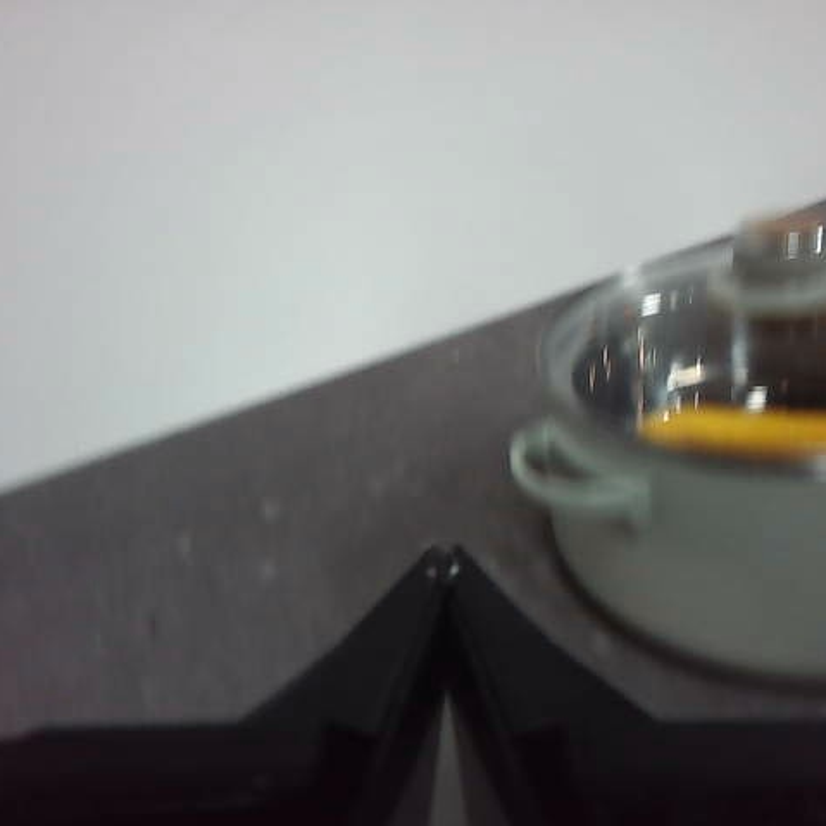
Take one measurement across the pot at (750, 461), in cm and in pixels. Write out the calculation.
Physical size ≈ 20.6 cm
Edge pixels: (746, 226), (746, 669)
Size in pixels = 669 - 226 = 443 px
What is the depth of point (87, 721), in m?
0.45
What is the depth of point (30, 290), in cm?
65.5
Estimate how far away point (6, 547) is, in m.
0.62
